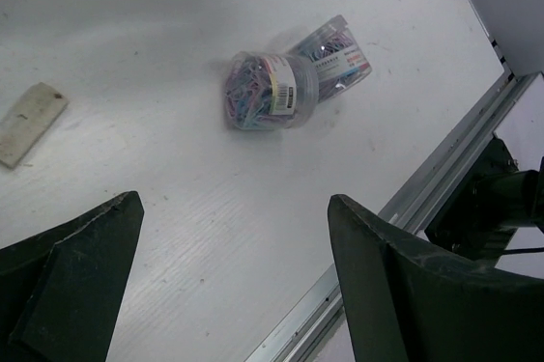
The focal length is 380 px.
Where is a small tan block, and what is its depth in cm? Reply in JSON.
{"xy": [24, 124], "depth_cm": 22.8}
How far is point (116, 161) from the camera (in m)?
0.261
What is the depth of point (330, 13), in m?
0.390
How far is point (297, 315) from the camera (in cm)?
31.2
